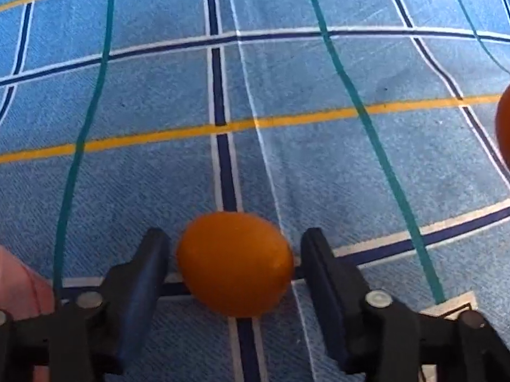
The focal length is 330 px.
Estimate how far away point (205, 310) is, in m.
0.112
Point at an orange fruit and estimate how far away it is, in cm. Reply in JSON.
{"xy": [235, 261], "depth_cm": 9.3}
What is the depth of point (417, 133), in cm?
16.3
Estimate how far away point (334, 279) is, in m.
0.085
